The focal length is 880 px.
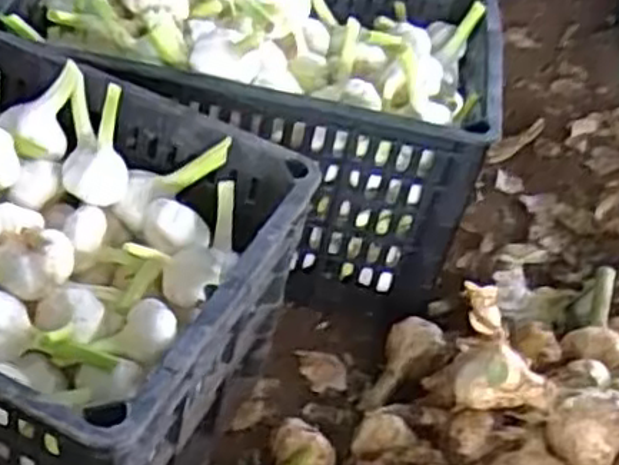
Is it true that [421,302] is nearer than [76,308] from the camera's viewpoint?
No

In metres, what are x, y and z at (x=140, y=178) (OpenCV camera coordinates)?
(-0.132, -0.042, 0.674)

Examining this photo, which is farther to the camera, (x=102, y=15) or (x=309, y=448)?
(x=102, y=15)

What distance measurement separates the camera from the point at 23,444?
48.3 centimetres

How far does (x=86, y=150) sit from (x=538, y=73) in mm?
733

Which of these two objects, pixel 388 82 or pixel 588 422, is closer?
pixel 588 422

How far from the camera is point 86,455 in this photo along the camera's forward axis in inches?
18.11

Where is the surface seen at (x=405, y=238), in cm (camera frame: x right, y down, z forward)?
(8.4, 0.6, 80.7)

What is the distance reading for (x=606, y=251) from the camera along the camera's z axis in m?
0.967

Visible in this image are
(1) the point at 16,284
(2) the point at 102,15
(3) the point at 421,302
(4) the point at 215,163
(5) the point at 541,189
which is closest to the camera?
(1) the point at 16,284

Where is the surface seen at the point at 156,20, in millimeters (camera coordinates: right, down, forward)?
(-126, -173, 713)

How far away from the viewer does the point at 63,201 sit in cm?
64.4

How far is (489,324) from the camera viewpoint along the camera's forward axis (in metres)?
0.679

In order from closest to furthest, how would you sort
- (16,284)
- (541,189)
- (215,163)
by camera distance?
(16,284) → (215,163) → (541,189)

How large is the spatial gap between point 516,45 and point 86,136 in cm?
77.6

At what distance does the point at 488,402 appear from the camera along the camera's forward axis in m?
0.668

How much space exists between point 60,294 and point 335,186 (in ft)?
0.953

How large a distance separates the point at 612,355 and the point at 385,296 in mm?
209

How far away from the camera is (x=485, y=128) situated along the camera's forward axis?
721 millimetres

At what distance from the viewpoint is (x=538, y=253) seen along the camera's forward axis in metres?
0.976

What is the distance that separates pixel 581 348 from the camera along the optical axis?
0.747 meters

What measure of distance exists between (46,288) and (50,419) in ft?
0.502

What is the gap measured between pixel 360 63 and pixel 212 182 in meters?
0.227
